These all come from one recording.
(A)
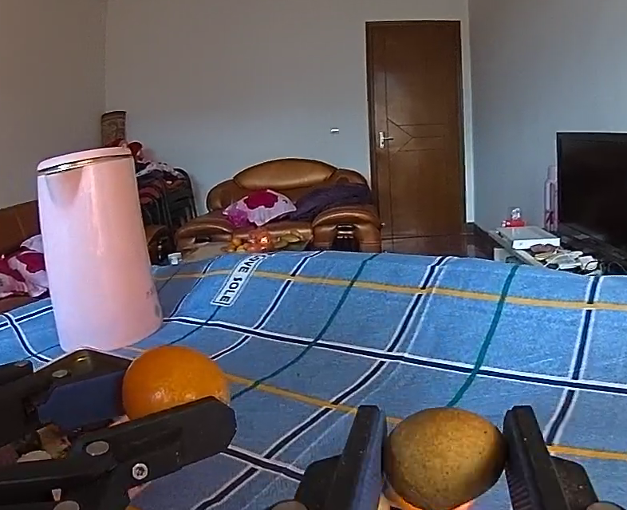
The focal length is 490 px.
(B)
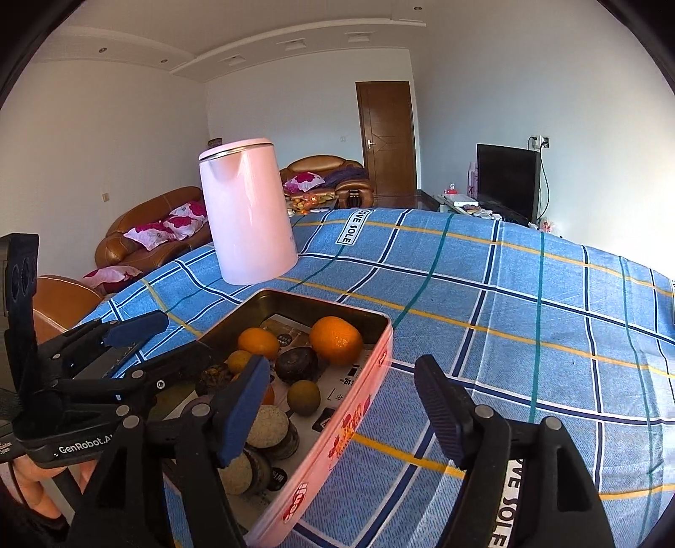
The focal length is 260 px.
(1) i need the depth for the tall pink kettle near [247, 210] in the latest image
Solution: ~0.34m
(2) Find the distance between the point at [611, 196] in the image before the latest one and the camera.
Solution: ~1.52m
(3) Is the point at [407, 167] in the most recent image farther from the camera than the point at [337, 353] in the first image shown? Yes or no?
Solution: yes
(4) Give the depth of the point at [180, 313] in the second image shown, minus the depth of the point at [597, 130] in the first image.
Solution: -1.57m
